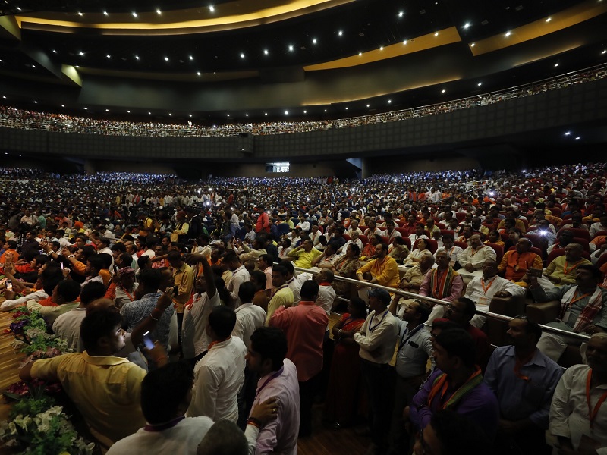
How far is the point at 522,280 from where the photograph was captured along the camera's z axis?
4.27 metres

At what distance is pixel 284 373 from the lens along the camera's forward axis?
1.81m

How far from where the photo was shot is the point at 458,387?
1.82 metres

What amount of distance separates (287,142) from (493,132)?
1268cm

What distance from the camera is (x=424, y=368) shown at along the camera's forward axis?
2.64 m

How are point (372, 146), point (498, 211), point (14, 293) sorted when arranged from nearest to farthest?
1. point (14, 293)
2. point (498, 211)
3. point (372, 146)

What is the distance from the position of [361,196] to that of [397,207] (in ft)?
12.3

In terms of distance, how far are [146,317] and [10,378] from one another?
919 millimetres

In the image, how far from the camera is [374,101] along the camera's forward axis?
2337cm

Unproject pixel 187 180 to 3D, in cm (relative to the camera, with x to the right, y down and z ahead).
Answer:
(-958, -391, 2773)

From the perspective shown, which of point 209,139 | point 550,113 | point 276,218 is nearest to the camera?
point 276,218

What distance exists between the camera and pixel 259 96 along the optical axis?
88.1 ft

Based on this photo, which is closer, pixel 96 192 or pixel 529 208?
pixel 529 208

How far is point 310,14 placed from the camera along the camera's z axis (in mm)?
17917

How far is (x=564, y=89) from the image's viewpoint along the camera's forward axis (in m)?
13.1

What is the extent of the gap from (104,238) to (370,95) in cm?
2073

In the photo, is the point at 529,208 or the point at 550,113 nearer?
the point at 529,208

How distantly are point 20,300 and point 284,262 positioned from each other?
2860 millimetres

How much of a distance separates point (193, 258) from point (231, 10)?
22.9 meters

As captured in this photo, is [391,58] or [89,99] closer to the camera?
[391,58]

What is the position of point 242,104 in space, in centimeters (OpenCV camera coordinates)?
(-496, -1004, 2728)

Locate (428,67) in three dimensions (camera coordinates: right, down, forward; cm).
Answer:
(791, -1011, 2093)

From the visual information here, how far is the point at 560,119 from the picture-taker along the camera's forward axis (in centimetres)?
1312
